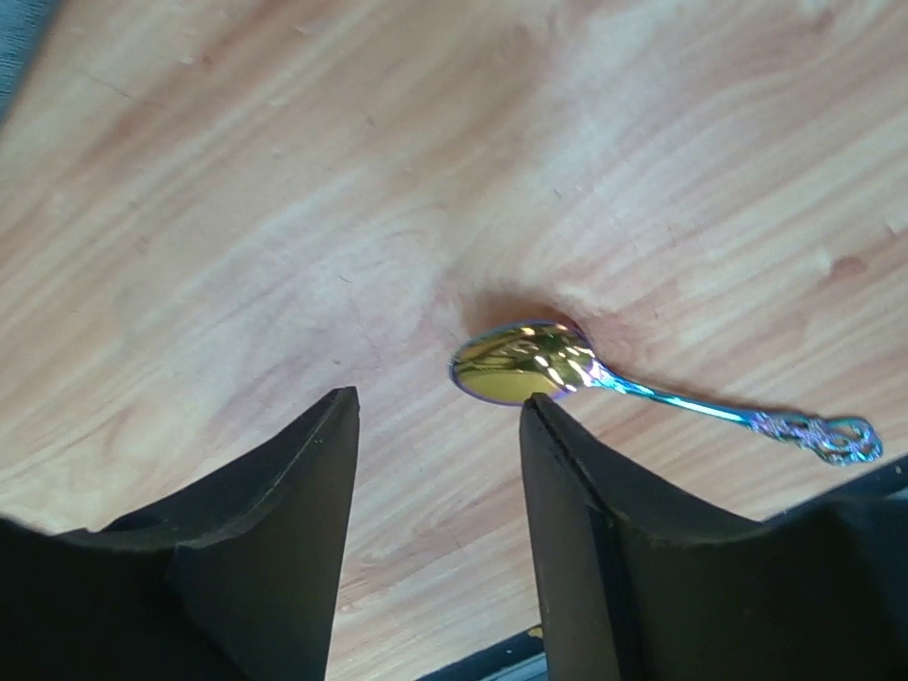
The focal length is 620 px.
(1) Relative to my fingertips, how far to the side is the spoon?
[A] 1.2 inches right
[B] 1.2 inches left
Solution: [A]
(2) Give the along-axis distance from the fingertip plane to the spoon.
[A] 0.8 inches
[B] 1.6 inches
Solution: [B]
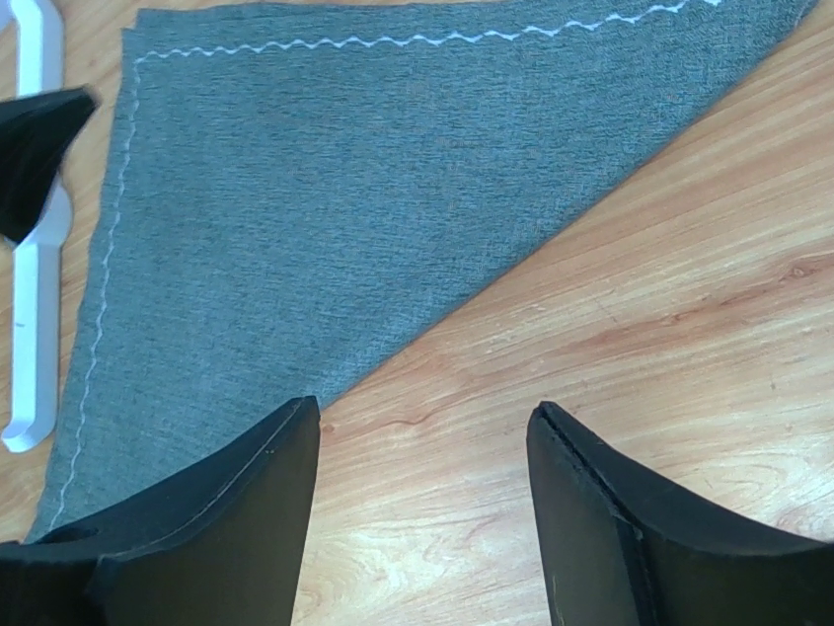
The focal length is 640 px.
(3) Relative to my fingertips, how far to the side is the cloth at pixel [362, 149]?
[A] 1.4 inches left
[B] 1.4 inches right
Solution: [A]
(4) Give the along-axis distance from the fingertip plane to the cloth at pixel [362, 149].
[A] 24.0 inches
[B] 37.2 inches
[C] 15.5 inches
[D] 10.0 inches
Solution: [D]
